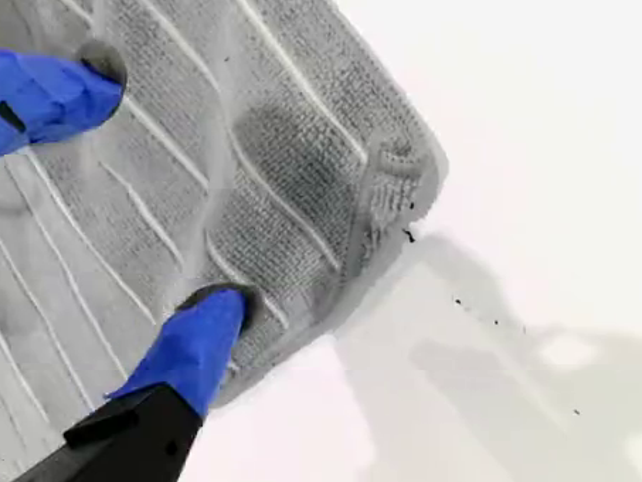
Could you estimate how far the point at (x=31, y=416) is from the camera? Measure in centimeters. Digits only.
25.9
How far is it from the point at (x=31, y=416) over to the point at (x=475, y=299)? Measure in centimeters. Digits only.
19.3
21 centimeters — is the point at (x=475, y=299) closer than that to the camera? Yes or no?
yes
